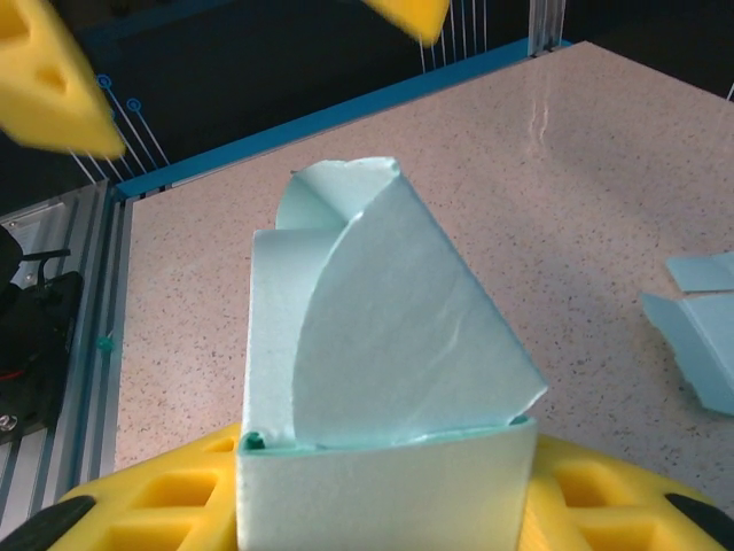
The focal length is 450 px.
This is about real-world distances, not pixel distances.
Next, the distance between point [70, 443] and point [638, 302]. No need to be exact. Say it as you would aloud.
Forty-seven centimetres
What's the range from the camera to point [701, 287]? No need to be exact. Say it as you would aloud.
Thirty-four centimetres
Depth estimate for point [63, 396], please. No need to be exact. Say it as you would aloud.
Forty centimetres
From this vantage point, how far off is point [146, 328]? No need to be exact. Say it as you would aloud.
Forty-four centimetres
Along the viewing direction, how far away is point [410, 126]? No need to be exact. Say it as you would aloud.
Sixty centimetres
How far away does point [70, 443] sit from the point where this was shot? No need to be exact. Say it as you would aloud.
Thirty-six centimetres
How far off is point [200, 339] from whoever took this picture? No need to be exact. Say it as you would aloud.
Forty-one centimetres
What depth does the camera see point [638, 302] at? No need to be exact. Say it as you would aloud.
Thirty-five centimetres
